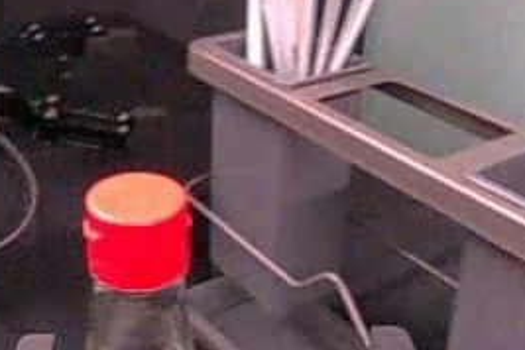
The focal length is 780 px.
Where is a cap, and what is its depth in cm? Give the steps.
Pixel: (136, 227)
Edges: (137, 172), (137, 290)
Size in the image = 290 - 172 = 118 px
Actual size ~ 3.4 cm
Depth = focal length * actual size / size in the image = 780 * 3.4 / 118 = 22.5 cm
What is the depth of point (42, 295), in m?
0.452
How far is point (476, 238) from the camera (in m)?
0.254
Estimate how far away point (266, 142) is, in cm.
34.9
